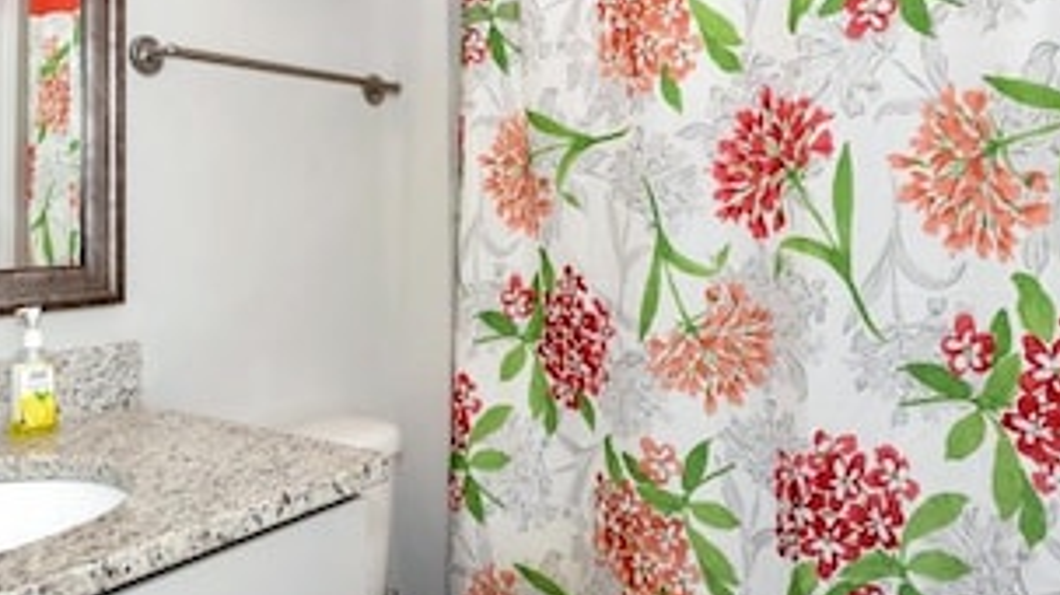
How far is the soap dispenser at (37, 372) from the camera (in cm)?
126.4
